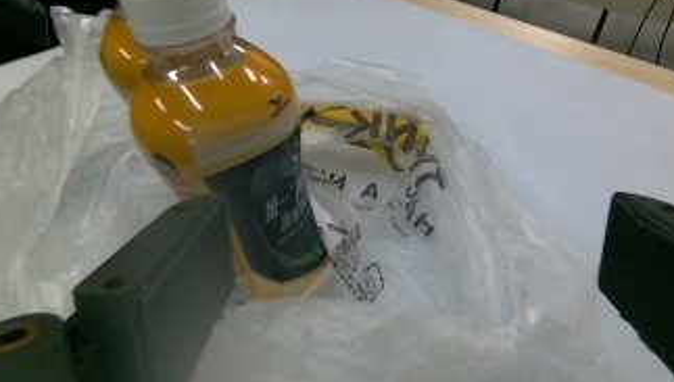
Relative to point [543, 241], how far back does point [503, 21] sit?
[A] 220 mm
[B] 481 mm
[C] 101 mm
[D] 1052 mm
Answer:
A
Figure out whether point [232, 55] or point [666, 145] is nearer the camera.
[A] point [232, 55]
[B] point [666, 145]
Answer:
A
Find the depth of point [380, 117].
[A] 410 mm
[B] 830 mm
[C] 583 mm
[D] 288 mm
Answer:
D
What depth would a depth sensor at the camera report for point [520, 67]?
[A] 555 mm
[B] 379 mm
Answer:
B
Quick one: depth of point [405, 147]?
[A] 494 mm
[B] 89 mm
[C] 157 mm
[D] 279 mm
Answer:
D
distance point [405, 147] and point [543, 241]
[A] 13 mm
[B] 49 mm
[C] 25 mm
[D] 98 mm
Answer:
D
